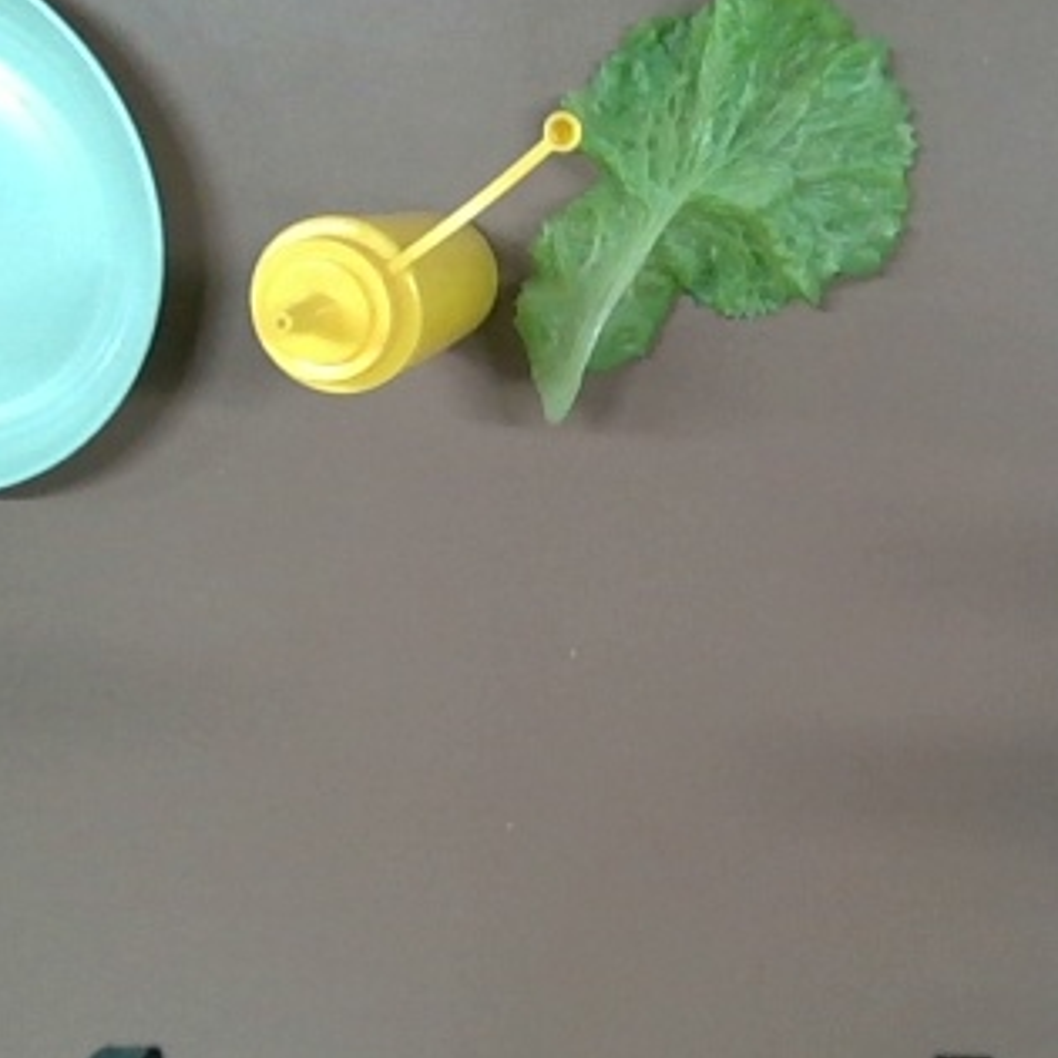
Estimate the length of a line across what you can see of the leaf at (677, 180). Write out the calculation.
True span ≈ 13.8 cm
Edges: (534, 246), (894, 80)
Apparent span = √((894 - 534)² + (246 - 80)²) = 396 px
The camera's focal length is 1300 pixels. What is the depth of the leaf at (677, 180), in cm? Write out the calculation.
Depth = focal length × true span / apparent span = 1300 × 13.8 / 396 = 45.3 cm
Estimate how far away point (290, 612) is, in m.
0.53
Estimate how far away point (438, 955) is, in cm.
57.9
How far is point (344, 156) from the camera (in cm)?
47.5
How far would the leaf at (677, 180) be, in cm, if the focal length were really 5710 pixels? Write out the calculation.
Depth = focal length × true span / apparent span = 5710 × 13.8 / 396 = 199.0 cm
